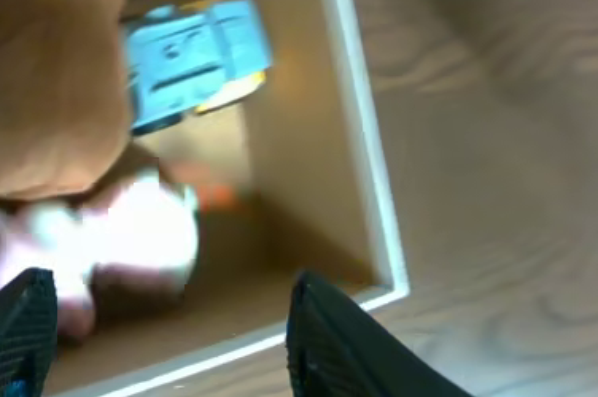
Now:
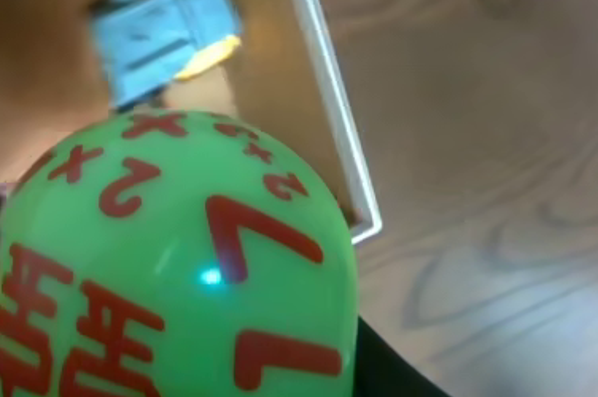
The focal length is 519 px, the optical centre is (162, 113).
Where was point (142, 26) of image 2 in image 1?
[177, 43]
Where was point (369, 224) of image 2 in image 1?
[389, 288]
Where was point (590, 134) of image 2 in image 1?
[590, 228]
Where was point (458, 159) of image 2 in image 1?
[463, 236]
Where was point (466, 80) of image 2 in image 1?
[475, 156]
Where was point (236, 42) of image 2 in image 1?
[262, 78]
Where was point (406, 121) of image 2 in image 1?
[414, 189]
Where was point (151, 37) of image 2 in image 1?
[184, 57]
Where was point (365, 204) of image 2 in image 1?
[386, 263]
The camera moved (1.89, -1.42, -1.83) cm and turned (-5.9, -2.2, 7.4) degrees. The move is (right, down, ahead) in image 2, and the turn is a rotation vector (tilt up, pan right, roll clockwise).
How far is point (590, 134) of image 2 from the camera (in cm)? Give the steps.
In image 1: (590, 228)
Lens distortion: too large to triangulate
Depth ~ 48.6 cm
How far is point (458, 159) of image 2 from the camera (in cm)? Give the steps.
In image 1: (463, 236)
Lens distortion: small
With the camera's turn undone = (463, 236) rotated by (5.9, 2.2, -7.4) degrees = (495, 142)
Shift in x = 495 - 458 = 37 px
Pixels from centre = 495 - 162 = 333 px
Depth = (focal length * move right - pixels from centre * move ahead) / shift = (519 * 1.89 - 333 * (-1.83)) / 37 = (980.91 - (-609.39)) / 37 = 1590.3 / 37 = 43.0 cm
